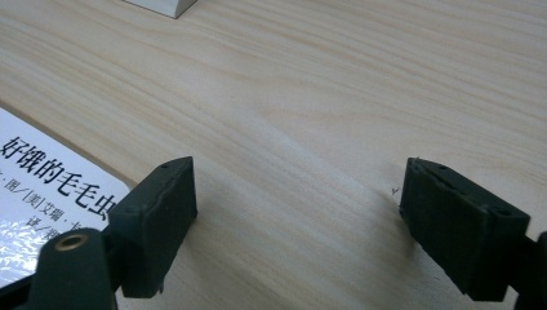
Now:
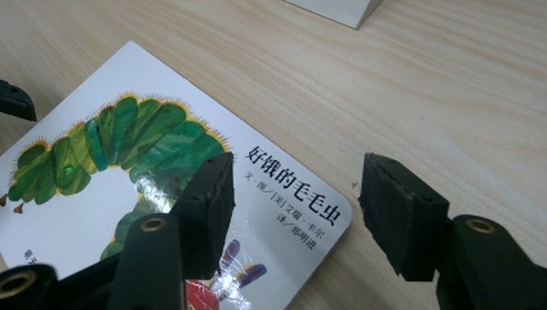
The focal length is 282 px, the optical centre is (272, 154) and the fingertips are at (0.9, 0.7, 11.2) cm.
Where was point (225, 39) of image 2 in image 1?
[20, 30]
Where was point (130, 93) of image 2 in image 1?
out of view
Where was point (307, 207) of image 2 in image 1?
[73, 202]
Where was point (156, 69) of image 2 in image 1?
out of view
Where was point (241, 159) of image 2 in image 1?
out of view
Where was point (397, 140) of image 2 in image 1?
[207, 120]
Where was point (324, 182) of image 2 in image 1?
[101, 169]
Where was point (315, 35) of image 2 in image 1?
[131, 25]
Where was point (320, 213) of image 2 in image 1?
[90, 207]
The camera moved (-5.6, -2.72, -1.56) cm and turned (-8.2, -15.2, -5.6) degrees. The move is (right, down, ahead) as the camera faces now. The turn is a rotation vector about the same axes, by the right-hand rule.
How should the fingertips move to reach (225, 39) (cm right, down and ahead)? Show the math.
In image 1: (20, 30)
Lens distortion: small
Corrected for the turn = (20, 30) rotated by (8.2, 15.2, 5.6) degrees = (131, -14)
Disparity in x = 131 - 225 = -94 px
Pixels from centre = 131 - 272 = -141 px
Depth = (focal length · move right - pixels from centre · move ahead) / disparity = (282 · (-5.6) - (-141) · (-1.56)) / (-94) = (-1579.2 - 219.96) / (-94) = -1799.16 / (-94) = 19.1 cm
Right of the camera ≈ -3.3 cm
Down from the camera ≈ -7.9 cm
Offset = (right, down, depth) - fingertips = (-3.3, -7.9, 19.1) - (0.9, 0.7, 11.2) = (-4.2, -8.6, 7.9) cm
Between the fingers? no
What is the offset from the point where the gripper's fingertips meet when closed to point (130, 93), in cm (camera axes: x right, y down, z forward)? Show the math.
In image 1: out of view, so can't triangulate
Estimated depth ≈ 17.4 cm
Right of the camera = (x - centre x) · depth / focal length = (130 - 272) · 17.4 / 282 = -8.8 cm
Down from the camera = (y - centre y) · depth / focal length = (93 - 154) · 17.4 / 282 = -3.8 cm
Offset = (right, down, depth) - fingertips = (-8.8, -3.8, 17.4) - (0.9, 0.7, 11.2) = (-9.7, -4.5, 6.2) cm
Between the fingers? no
